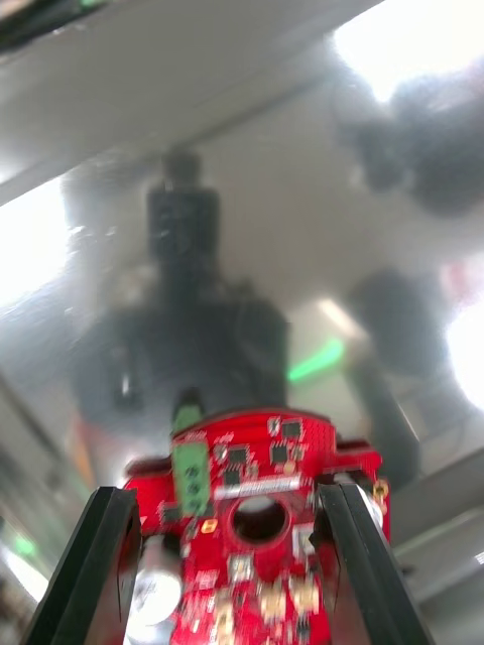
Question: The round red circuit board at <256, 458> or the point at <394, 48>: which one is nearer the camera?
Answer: the point at <394, 48>

